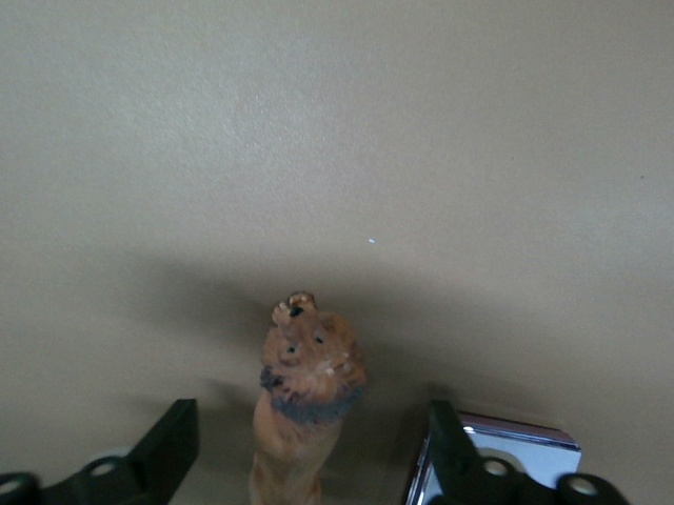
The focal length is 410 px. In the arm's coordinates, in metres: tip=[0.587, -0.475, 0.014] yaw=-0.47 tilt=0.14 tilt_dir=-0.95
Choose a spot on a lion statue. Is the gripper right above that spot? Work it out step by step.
Lion statue: at (305, 389)
Going straight down, the gripper lands at: (314, 411)
Gap right in the image ≈ -0.004 m
Gap up in the image ≈ 0.025 m
Image right, in the arm's axes = (cos(yaw), sin(yaw)) = (cos(-0.47), sin(-0.47)) = (0.892, -0.453)
Image up, in the arm's axes = (-sin(yaw), cos(yaw)) = (0.453, 0.892)
Move = gap right × image right + gap up × image up = -0.004 × (0.892, -0.453) + 0.025 × (0.453, 0.892) = (0.008, 0.024) m
Target = tip + move = (0.587, -0.475) + (0.008, 0.024) = (0.595, -0.451) m
Distance to move = √(0.008² + 0.024²) = 0.025 m
Lined up (within 0.02 m)? 0.025 ≥ 0.02, so no
